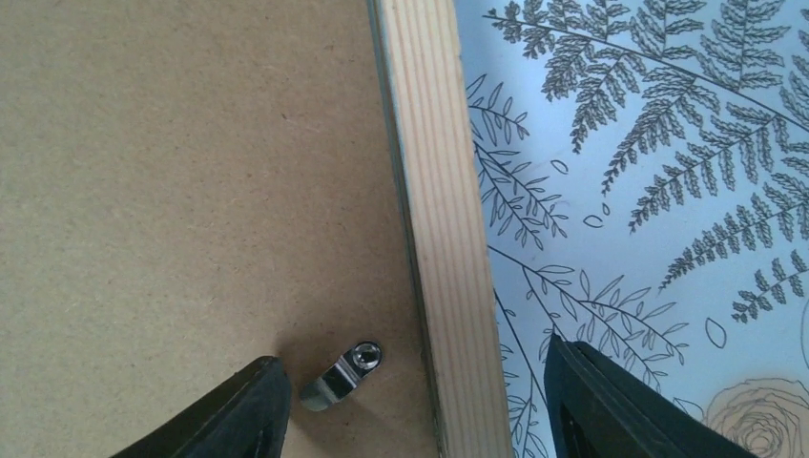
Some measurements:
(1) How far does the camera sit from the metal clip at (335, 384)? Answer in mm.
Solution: Around 100 mm
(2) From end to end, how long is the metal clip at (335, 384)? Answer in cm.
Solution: Around 2.4 cm
